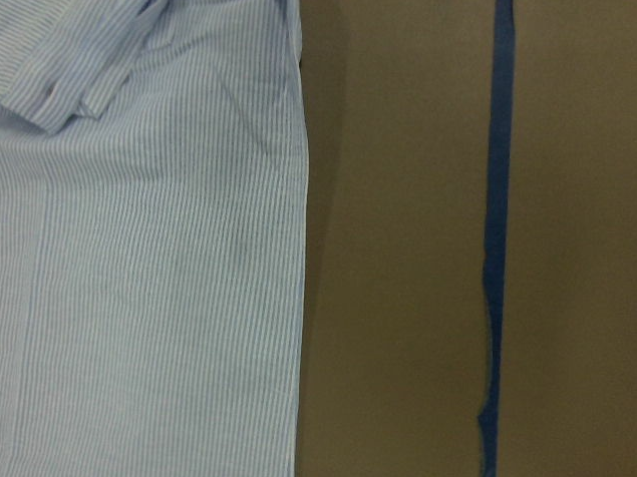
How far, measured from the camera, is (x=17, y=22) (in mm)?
259

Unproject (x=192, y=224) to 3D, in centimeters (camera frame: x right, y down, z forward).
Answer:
(-6.6, -0.7, 24.1)

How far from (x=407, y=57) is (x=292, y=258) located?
0.375 ft

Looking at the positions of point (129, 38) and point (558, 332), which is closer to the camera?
point (558, 332)

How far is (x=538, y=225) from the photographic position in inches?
8.46

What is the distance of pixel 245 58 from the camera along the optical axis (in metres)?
0.237

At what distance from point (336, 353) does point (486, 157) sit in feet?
0.389

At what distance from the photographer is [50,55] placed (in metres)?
0.254

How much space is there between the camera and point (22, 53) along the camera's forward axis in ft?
0.844

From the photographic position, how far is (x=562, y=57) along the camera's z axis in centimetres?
21.5

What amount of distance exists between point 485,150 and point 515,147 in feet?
0.044

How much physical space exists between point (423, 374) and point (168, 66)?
203 millimetres

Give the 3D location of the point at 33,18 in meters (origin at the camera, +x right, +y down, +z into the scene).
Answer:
(-0.159, -0.123, 0.257)

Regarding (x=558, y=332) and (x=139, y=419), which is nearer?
(x=558, y=332)

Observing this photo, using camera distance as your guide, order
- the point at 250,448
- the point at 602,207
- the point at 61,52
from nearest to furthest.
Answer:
the point at 602,207 → the point at 250,448 → the point at 61,52

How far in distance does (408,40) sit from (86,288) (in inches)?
8.30

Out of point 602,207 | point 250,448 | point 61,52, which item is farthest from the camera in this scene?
point 61,52

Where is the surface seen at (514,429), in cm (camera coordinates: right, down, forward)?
(9.0, 8.8, 21.4)

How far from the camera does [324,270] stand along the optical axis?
0.230 metres

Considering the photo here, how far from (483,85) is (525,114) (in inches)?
0.95

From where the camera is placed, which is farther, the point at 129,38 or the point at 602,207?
the point at 129,38

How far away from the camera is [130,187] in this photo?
0.249 meters

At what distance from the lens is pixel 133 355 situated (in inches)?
9.58
